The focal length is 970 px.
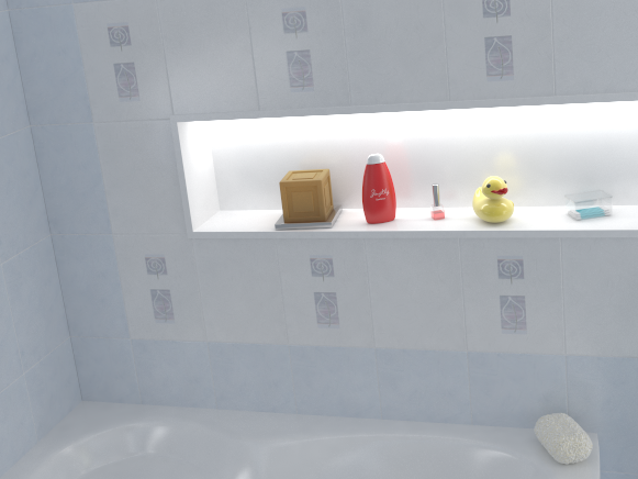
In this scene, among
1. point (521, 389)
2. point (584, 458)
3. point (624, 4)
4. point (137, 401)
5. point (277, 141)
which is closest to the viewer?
point (624, 4)

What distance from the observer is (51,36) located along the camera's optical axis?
267cm

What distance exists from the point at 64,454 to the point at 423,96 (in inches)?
56.6

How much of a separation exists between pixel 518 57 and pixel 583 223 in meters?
0.46

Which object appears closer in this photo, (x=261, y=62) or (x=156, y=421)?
(x=261, y=62)

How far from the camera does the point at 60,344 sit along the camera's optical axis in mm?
2953

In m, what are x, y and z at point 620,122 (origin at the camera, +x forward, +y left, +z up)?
(2.49, -0.77, 0.30)

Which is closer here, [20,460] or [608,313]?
[608,313]

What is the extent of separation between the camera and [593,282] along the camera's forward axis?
2.46 metres

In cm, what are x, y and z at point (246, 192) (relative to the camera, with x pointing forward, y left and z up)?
(287, 21, 14)

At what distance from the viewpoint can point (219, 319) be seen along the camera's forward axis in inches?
111

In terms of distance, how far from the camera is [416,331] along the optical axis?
8.67 ft

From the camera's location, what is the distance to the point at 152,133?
8.79ft

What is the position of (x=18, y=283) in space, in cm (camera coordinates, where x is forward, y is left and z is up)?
(274, 85, -13)

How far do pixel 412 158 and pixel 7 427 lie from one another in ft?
4.42

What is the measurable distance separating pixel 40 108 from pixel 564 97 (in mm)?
1453

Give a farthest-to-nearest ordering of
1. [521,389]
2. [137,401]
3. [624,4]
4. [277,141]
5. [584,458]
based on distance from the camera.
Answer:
[137,401], [277,141], [521,389], [584,458], [624,4]

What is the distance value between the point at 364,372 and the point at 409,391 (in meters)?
0.13

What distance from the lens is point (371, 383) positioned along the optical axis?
108 inches

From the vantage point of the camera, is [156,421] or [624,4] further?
[156,421]

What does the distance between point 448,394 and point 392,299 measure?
307 millimetres

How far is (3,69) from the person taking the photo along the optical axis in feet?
8.75

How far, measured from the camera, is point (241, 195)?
2879 mm
